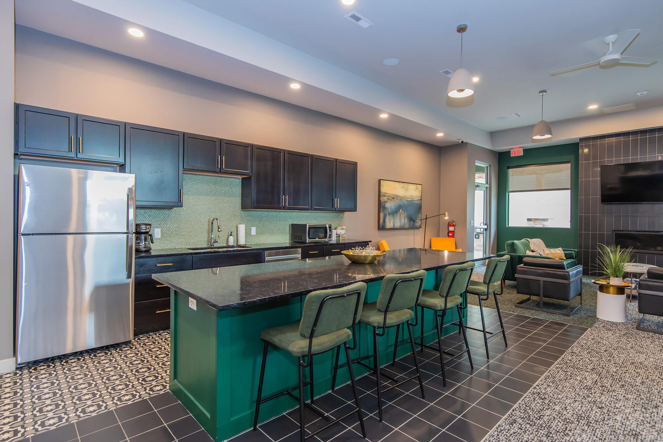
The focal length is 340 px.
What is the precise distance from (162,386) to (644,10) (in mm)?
5794

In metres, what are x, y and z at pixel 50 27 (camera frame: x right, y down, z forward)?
(-2.74, -1.88, 3.29)

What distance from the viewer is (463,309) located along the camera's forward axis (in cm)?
393

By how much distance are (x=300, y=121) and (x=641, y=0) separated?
4.26 metres

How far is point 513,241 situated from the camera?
6.38m

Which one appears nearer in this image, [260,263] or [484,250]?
[260,263]

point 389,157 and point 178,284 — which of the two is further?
point 389,157

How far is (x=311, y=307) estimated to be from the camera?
1.80 metres

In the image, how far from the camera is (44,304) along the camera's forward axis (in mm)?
2955

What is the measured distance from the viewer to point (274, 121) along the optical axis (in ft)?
17.2

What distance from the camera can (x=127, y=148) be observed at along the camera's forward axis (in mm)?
3629

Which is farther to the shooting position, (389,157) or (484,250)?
(484,250)

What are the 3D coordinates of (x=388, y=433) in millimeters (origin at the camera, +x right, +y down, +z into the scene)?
(353, 1307, 2080)

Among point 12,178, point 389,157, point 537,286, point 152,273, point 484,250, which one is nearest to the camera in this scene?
point 12,178

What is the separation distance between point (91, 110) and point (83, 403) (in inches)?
115

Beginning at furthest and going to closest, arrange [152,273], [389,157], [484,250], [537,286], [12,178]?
[484,250] → [389,157] → [537,286] → [152,273] → [12,178]

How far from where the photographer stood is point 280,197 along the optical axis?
16.2ft

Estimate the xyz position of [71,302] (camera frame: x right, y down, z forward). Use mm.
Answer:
(-2369, 743, 3088)

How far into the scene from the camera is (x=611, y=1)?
338 cm

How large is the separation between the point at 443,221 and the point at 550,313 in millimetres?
3999

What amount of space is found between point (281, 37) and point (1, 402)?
4.26 metres

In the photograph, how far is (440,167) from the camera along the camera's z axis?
863cm

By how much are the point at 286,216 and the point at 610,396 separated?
433 centimetres
